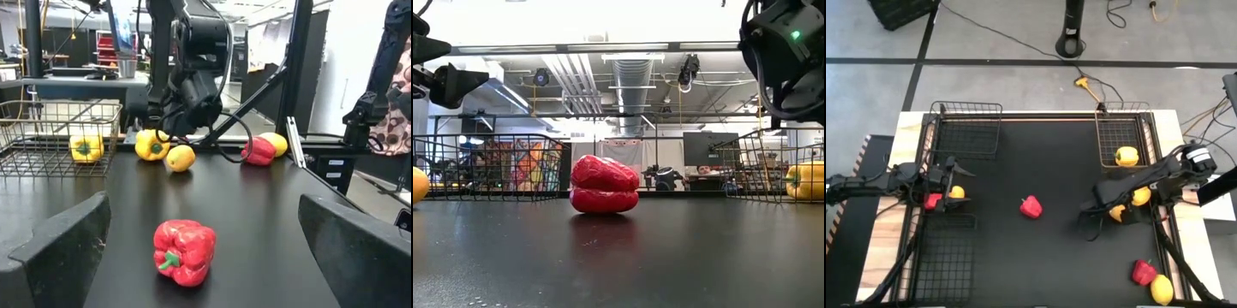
The spot at [227, 152] has a depth from the camera of seventy-seven centimetres.
The range from the camera to the spot at [194, 269] is thirty centimetres.
The depth of the spot at [276, 139] is seventy-four centimetres.
The distance between the lens and the spot at [312, 256] is thirty-eight centimetres.
The 3D distance between the spot at [64, 196] and the spot at [400, 182] comes to three hundred seventeen centimetres.
